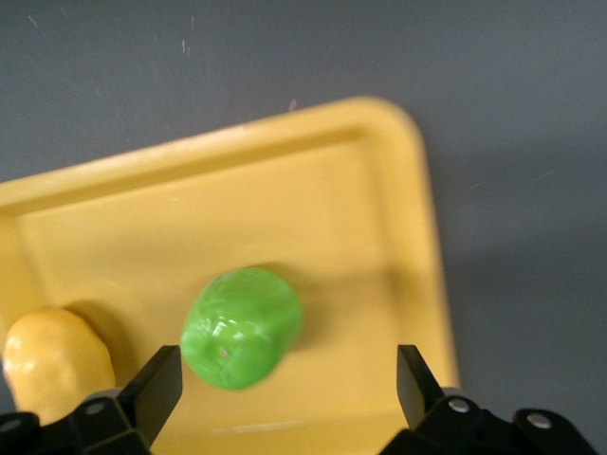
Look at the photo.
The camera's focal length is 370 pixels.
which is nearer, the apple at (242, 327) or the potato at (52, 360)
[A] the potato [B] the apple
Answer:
B
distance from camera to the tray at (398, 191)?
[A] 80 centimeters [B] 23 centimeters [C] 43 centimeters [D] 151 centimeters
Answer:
B
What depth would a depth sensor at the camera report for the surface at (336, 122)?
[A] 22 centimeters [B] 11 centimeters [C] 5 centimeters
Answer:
A
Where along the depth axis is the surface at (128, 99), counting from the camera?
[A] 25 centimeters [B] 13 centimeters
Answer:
A
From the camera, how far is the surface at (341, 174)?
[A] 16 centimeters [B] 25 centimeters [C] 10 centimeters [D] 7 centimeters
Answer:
B
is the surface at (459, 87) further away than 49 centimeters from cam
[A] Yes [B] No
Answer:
B
